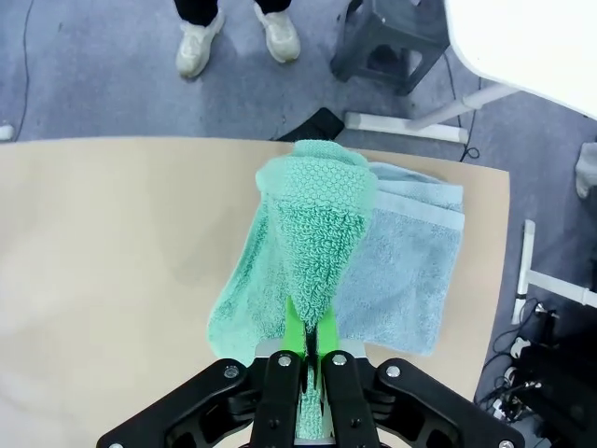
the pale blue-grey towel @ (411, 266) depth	13.4 in
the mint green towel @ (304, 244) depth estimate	4.9 in
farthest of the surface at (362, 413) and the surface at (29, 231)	the surface at (29, 231)
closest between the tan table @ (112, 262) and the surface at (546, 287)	the tan table @ (112, 262)
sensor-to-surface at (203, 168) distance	13.1 in
